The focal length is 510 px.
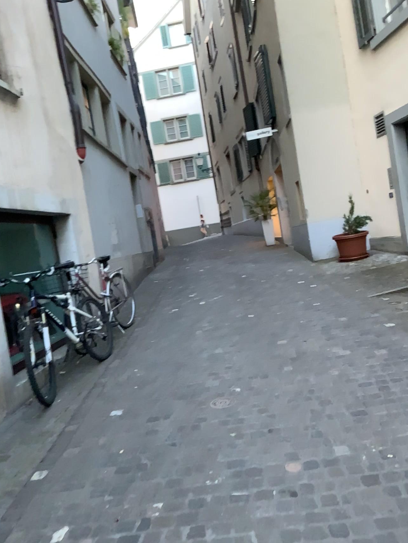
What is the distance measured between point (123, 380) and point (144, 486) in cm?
175

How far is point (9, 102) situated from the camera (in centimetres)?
448

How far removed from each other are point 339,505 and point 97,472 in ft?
4.36

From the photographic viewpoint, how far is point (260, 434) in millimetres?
2977

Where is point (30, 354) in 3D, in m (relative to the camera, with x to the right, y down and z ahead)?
(-1.31, 0.62, 3.87)

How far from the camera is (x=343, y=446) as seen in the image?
2.71 meters

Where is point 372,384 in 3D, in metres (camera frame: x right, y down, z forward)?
(1.14, 0.77, 3.42)

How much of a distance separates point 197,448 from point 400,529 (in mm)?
1215

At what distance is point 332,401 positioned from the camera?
129 inches

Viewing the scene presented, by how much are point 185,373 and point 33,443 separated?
136cm

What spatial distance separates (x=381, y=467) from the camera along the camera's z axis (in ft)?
8.09

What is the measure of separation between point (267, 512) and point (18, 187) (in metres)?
3.47

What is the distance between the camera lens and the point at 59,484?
9.12 feet

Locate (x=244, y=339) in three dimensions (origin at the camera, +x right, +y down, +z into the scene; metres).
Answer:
(0.39, 0.67, 4.95)

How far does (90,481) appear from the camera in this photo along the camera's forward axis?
2753mm

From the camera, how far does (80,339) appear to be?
4838mm

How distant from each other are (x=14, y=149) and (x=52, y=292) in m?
1.32

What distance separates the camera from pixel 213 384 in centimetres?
389
